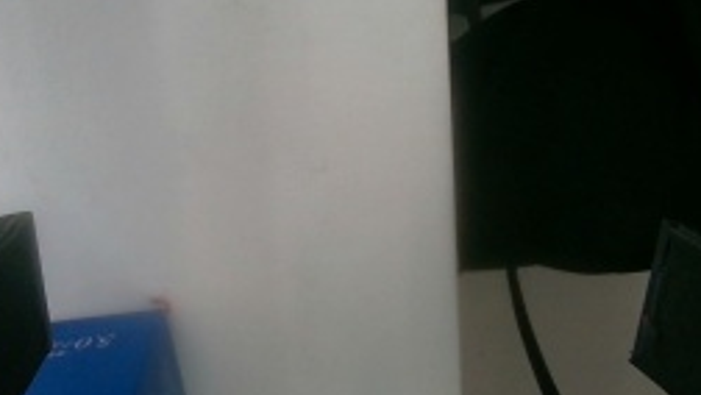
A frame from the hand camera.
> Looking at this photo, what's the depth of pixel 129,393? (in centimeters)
22.0 centimeters
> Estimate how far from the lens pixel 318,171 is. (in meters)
0.281 meters
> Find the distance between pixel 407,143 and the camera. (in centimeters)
28.4 centimeters
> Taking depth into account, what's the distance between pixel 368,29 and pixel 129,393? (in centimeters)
18.0 centimeters
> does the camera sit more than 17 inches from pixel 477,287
yes
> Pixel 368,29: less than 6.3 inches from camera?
no
